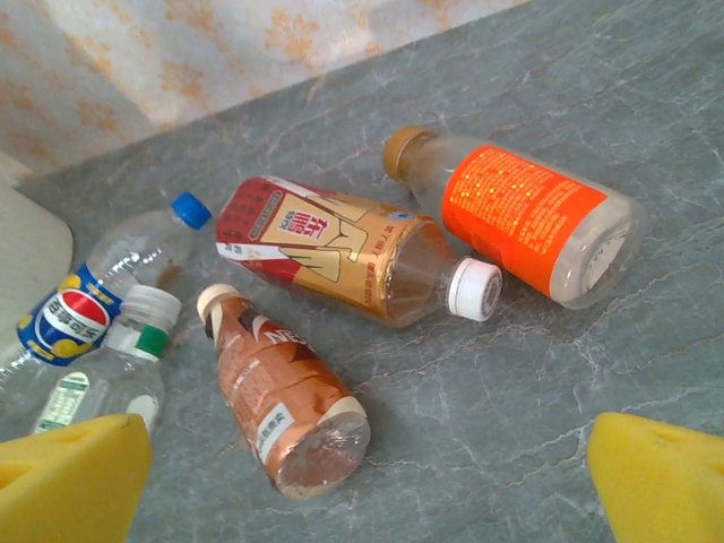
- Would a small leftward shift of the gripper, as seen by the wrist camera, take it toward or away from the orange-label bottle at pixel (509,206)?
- away from
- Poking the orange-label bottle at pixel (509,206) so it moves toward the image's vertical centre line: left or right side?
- right
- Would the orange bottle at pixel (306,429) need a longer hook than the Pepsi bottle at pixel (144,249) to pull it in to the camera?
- no
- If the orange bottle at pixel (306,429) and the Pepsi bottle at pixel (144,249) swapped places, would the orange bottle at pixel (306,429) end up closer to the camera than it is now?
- no
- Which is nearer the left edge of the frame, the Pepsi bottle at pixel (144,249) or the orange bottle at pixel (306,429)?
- the Pepsi bottle
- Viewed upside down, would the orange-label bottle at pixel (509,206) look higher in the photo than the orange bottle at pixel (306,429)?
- no
